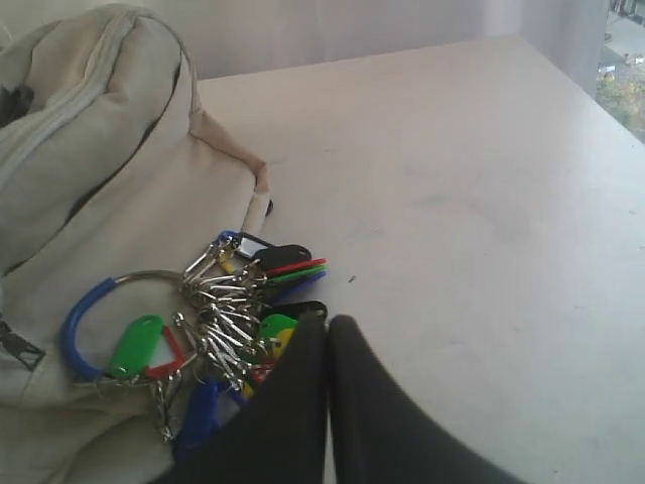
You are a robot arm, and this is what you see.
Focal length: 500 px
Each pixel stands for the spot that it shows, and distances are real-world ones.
Prompt: From pixel x=24, y=244, how far is pixel x=257, y=83?
Response: 49.6 cm

Prompt: Nearer to camera: pixel x=383, y=205, or pixel x=635, y=424?
Response: pixel x=635, y=424

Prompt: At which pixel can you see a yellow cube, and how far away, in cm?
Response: yellow cube not found

